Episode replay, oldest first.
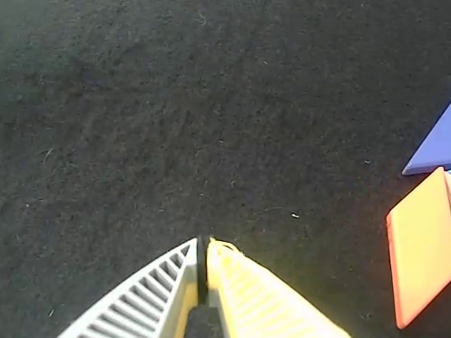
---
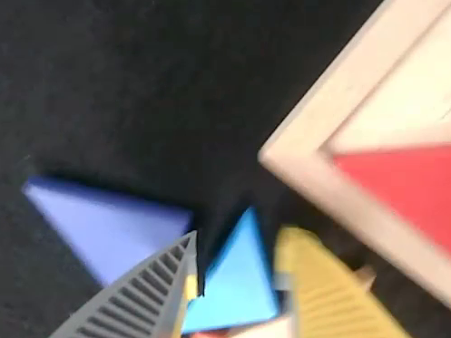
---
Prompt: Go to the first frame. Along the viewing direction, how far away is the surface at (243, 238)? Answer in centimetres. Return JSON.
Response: {"value_cm": 18}

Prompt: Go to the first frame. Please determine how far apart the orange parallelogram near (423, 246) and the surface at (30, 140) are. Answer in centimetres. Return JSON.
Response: {"value_cm": 19}

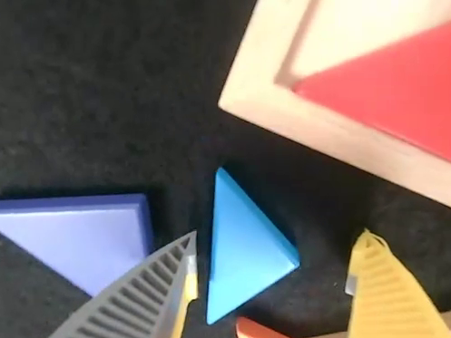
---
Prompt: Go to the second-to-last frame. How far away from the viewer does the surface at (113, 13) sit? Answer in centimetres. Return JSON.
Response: {"value_cm": 10}

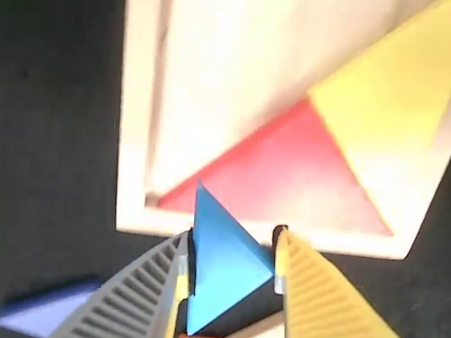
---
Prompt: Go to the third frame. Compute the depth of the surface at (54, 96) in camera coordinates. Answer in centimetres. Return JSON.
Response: {"value_cm": 11}

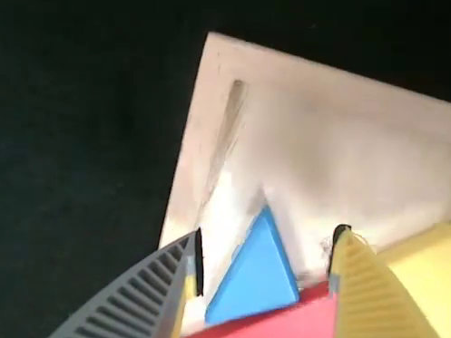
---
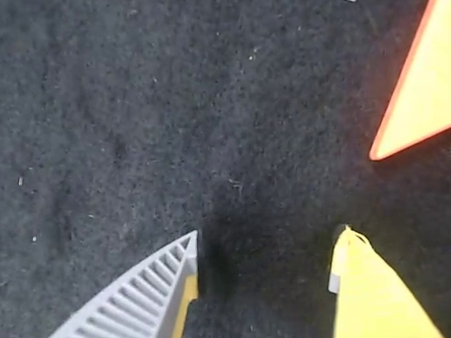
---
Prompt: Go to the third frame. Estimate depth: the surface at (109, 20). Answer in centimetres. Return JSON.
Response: {"value_cm": 10}

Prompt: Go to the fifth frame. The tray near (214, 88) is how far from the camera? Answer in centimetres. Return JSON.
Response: {"value_cm": 11}

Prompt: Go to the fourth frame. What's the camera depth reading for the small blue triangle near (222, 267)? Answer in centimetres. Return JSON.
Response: {"value_cm": 12}

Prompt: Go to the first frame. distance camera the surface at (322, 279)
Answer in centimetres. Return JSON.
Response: {"value_cm": 17}

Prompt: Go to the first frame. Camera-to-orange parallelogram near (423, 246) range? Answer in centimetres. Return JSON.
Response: {"value_cm": 16}

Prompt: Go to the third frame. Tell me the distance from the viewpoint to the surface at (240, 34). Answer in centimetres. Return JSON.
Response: {"value_cm": 10}

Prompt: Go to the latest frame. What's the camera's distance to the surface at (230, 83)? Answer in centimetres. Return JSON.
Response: {"value_cm": 12}

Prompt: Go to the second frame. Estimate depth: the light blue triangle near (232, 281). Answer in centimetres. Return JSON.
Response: {"value_cm": 12}

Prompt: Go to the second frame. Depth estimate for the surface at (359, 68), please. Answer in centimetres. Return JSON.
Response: {"value_cm": 10}

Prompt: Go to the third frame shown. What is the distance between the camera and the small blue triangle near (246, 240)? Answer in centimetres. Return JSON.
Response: {"value_cm": 12}

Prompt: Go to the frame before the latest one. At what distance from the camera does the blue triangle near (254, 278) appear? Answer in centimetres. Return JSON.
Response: {"value_cm": 14}

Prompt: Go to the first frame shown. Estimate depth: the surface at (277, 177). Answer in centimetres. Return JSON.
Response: {"value_cm": 20}

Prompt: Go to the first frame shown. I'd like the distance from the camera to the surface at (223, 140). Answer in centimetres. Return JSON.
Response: {"value_cm": 21}

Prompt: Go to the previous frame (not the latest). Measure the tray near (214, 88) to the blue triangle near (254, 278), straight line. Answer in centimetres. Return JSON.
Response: {"value_cm": 6}

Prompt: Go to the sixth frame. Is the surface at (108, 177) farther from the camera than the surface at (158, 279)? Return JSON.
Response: {"value": true}

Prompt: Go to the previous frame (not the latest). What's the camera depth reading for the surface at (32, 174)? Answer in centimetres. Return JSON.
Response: {"value_cm": 13}

